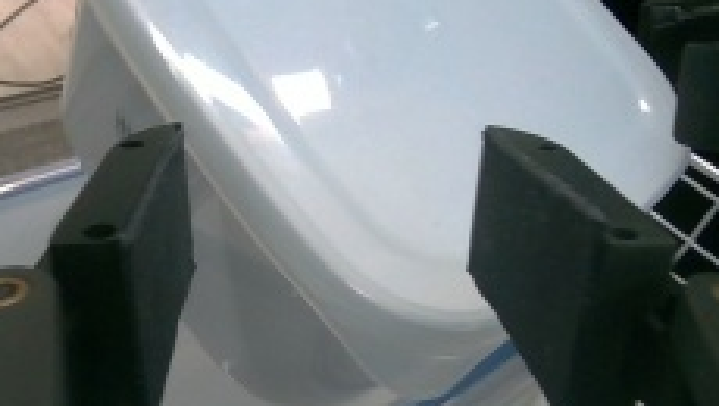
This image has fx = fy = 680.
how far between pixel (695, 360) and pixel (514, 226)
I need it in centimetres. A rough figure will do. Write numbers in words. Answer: four centimetres
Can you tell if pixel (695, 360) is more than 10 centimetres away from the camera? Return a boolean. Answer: false
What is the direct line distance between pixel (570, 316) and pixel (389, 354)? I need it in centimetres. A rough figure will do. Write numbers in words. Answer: seven centimetres
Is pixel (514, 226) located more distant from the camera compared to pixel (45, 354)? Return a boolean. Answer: true
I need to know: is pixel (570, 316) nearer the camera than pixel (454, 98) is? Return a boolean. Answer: true
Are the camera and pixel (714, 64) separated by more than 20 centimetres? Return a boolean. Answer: false
